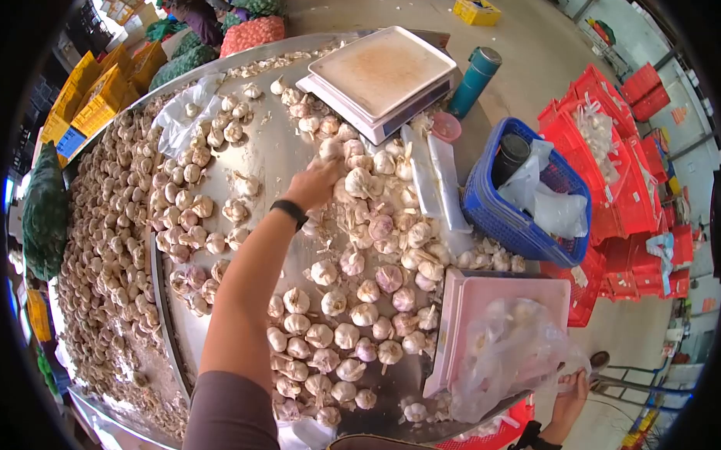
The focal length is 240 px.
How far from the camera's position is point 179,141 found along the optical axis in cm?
49.5

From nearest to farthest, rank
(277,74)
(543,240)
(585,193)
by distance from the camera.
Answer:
(543,240)
(585,193)
(277,74)

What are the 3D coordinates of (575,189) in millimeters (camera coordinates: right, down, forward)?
(564, -95, 426)

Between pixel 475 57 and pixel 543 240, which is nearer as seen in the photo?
pixel 543 240

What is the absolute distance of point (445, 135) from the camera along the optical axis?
59.9cm

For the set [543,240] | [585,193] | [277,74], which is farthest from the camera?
[277,74]

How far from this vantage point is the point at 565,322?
1.216ft

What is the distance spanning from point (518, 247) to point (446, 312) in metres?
0.24

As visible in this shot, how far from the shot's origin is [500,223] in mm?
438

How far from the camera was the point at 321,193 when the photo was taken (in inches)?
18.24

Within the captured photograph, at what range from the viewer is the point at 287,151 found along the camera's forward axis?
558 millimetres

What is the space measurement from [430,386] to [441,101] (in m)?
0.77

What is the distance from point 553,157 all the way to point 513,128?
0.14 m

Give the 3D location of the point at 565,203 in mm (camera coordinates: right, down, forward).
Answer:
(436, -46, 366)

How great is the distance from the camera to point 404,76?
1.608ft

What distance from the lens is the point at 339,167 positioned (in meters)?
0.54

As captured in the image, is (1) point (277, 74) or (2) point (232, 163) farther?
(1) point (277, 74)

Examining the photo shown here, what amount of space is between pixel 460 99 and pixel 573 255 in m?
0.51

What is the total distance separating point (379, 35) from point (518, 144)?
485 millimetres

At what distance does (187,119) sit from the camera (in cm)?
54.9

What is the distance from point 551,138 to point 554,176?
47.2 cm

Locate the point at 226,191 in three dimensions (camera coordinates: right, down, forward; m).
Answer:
(-0.336, -0.084, 0.524)
